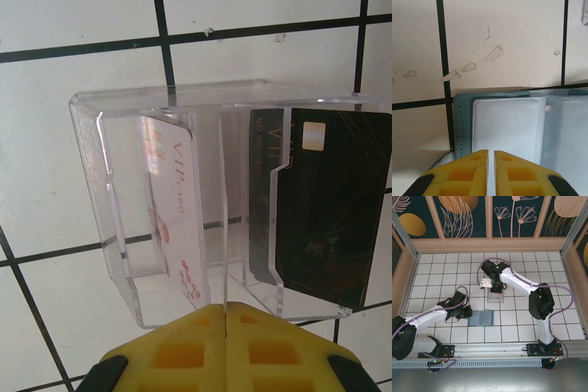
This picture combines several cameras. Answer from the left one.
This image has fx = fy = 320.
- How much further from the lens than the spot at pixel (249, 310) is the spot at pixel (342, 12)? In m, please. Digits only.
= 0.073
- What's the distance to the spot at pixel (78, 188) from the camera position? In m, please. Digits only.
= 0.171
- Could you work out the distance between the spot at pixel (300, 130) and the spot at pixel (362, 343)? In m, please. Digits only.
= 0.224
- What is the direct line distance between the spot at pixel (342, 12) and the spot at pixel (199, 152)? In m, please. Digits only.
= 0.098
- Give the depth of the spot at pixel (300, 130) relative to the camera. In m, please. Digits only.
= 0.123
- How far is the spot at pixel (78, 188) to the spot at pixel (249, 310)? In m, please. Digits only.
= 0.121
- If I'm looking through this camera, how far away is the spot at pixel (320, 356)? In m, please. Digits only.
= 0.059
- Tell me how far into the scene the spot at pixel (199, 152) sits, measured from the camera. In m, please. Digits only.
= 0.166
